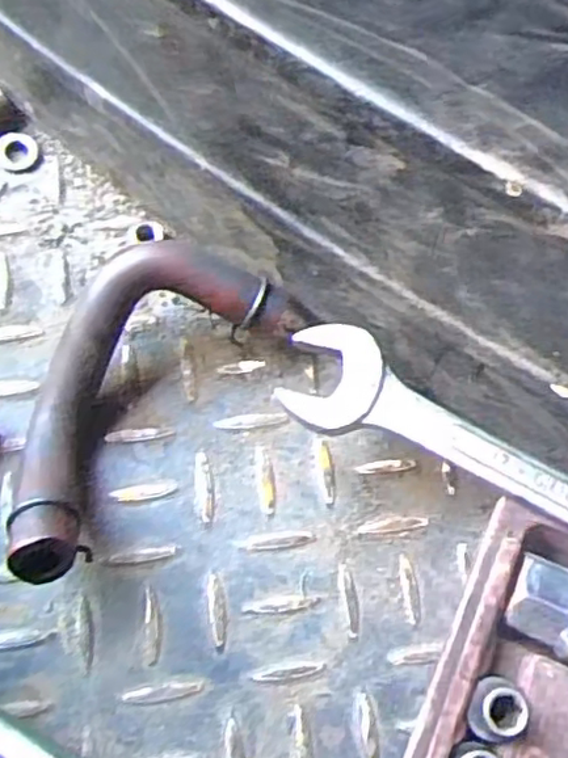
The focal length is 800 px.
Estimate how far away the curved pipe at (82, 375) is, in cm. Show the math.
Edge pixels: (282, 289), (8, 569)
Physical size ≈ 12.1 cm
Apparent size = √((282 - 8)² + (569 - 289)²) = 392 px
Depth = focal length · physical size / apparent size = 800 · 12.1 / 392 = 24.7 cm
